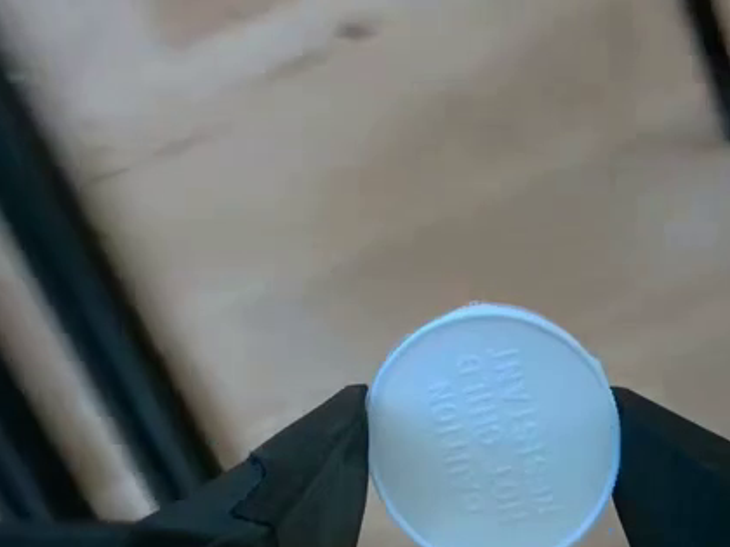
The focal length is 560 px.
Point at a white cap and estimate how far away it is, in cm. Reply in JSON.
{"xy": [494, 417], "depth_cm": 10.1}
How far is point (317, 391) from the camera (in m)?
0.233
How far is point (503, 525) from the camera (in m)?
0.101
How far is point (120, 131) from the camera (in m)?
0.213
